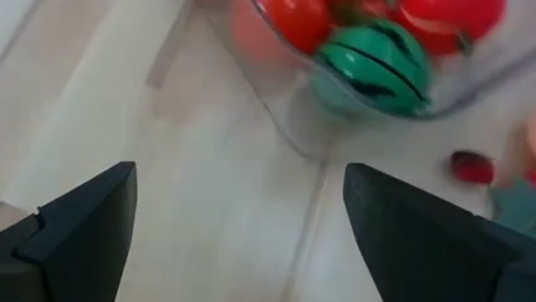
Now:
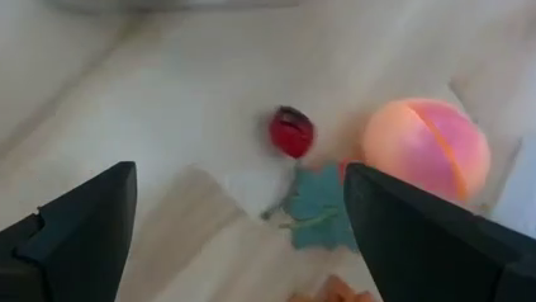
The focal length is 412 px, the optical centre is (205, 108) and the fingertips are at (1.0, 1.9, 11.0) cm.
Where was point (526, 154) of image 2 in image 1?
out of view
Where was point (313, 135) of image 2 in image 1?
[492, 163]
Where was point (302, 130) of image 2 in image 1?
[479, 164]
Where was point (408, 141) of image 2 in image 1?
out of view
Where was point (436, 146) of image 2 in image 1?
out of view
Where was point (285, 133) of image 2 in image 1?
[468, 170]
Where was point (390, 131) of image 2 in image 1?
out of view
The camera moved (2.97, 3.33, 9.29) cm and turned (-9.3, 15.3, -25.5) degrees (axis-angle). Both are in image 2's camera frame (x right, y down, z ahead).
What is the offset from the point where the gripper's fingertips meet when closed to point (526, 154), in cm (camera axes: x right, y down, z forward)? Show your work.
Match in image 1: out of view, so can't triangulate
Depth ≈ 24.9 cm
Right of the camera ≈ 19.7 cm
Down from the camera ≈ 2.8 cm
From the fingertips = (right, down, depth) - fingertips = (19.7, 2.8, 24.9) - (1.0, 1.9, 11.0) = (18.7, 0.9, 13.9) cm
Between the fingers? no
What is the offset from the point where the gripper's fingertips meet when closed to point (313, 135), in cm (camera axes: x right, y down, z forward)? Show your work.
Match in image 1: (492, 163)
Lens distortion: small, but the point shifts too little to triangulate reliably
Depth ≈ 18.7 cm
Right of the camera = (x - centre x) × depth / focal length = (313 - 205) × 18.7 / 412 = 4.9 cm
Down from the camera = (y - centre y) × depth / focal length = (135 - 108) × 18.7 / 412 = 1.2 cm
From the fingertips = (right, down, depth) - fingertips = (4.9, 1.2, 18.7) - (1.0, 1.9, 11.0) = (3.9, -0.7, 7.7) cm
Between the fingers? no
